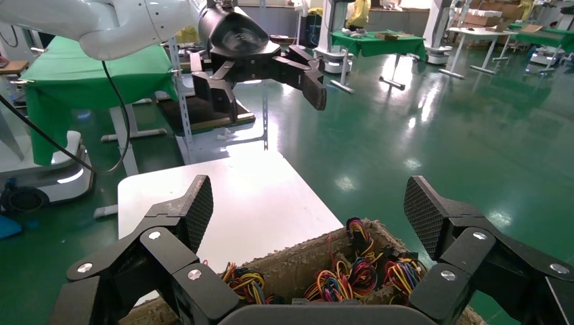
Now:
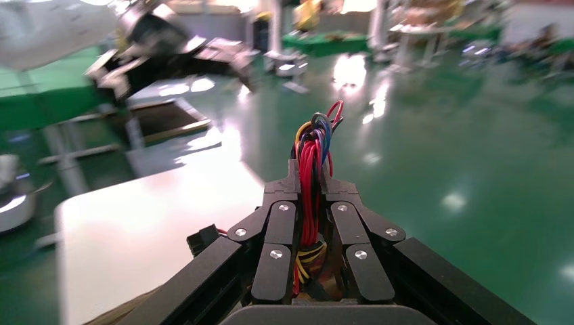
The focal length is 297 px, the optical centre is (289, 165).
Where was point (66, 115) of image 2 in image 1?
[128, 99]
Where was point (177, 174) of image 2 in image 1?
[222, 164]
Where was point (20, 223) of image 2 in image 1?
[81, 194]
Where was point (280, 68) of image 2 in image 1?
[327, 65]
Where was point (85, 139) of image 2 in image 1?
[137, 120]
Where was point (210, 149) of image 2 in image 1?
[253, 141]
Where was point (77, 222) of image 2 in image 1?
[131, 199]
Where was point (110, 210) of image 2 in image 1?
[162, 191]
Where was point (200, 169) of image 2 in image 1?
[246, 161]
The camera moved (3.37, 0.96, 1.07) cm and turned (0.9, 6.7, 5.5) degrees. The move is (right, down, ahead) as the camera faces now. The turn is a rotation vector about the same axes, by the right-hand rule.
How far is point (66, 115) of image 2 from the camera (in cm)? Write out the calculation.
Match in image 1: (128, 99)
Lens distortion: small
Without the rotation = (128, 99) rotated by (-0.9, -6.7, -5.5) degrees = (74, 118)
Disparity in x = 74 − 66 = 8 px, too small to triangulate
Depth by eye ≈ 123.1 cm
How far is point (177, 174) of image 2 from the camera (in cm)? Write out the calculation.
Match in image 1: (222, 164)
Lens distortion: small
Without the rotation = (222, 164) rotated by (-0.9, -6.7, -5.5) degrees = (185, 177)
Disparity in x = 185 − 177 = 8 px, too small to triangulate
Depth by eye ≈ 103.6 cm
